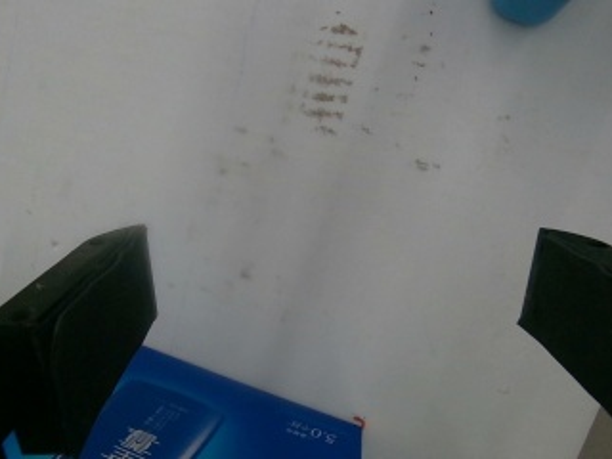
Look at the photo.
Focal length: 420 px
### how far apart the box at x=217, y=421 and point x=442, y=337
15.9 centimeters

### I'd like the distance from the camera to the box at x=217, y=421.
25.5 centimeters

### If you stretched a string from point x=322, y=108 straight to point x=178, y=46, how long would it be?
11.2 centimeters

### I'd like the distance from the camera to point x=463, y=251.
27.9 centimeters

### Give an estimate of the distance between point x=427, y=257 and point x=435, y=375.
8.4 centimeters

### Depth to point x=322, y=108, please.
28.2 centimeters

### Estimate how far from the lens point x=519, y=270 is.
27.6 centimeters

